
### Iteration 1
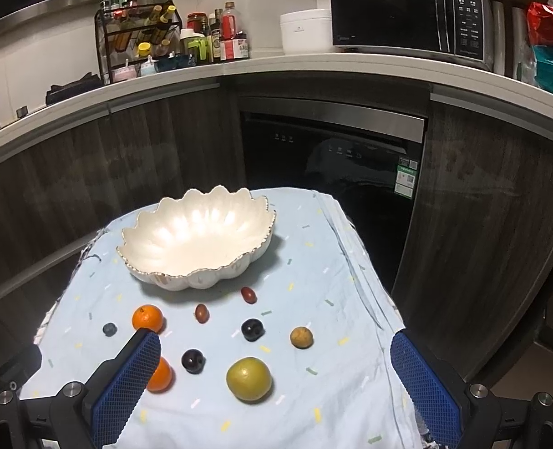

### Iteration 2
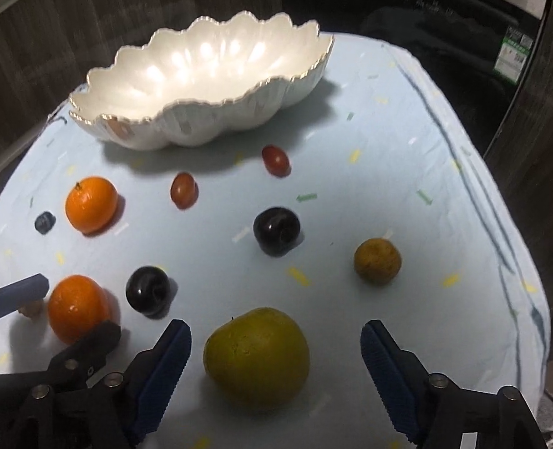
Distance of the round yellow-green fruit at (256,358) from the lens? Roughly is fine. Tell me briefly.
Maybe 10 cm.
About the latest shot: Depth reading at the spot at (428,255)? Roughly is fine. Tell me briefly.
16 cm, roughly.
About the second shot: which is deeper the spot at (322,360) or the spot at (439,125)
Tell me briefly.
The spot at (439,125) lies farther out.
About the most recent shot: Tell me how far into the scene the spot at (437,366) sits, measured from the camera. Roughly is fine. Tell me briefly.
About 12 cm from the camera.
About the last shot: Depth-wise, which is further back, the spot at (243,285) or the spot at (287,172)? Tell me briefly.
That's the spot at (287,172).
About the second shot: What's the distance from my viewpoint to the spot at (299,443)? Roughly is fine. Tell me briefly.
I'd estimate 10 cm.
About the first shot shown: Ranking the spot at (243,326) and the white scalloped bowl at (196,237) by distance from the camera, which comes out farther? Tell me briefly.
Farther: the white scalloped bowl at (196,237)
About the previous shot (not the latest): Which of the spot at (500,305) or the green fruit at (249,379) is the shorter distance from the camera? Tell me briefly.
The nearer one is the green fruit at (249,379).
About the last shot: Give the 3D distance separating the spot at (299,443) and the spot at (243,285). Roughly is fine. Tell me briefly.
The distance is about 10 cm.
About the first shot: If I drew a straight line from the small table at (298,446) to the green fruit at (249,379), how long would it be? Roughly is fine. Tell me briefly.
~9 cm
